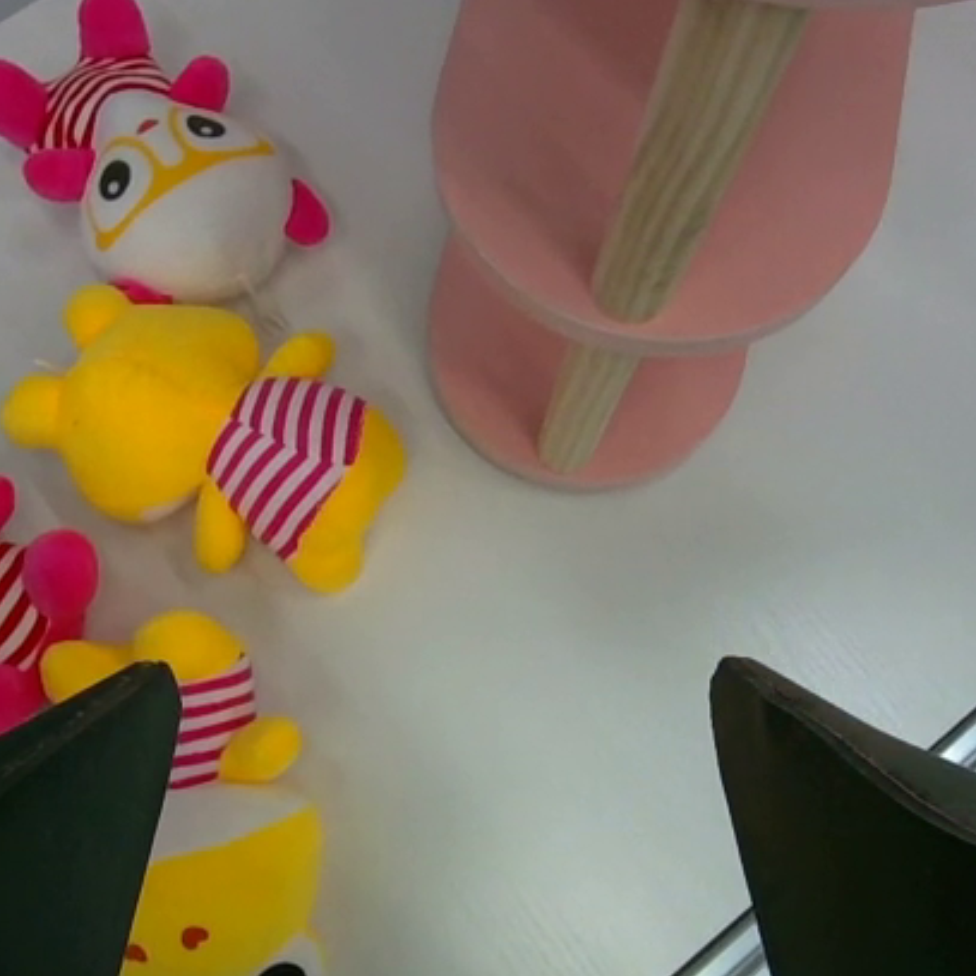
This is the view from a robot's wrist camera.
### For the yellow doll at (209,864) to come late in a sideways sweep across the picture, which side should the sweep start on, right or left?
right

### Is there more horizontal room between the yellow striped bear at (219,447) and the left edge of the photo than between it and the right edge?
no

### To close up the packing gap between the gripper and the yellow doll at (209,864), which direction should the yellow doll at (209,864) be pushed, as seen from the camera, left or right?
right

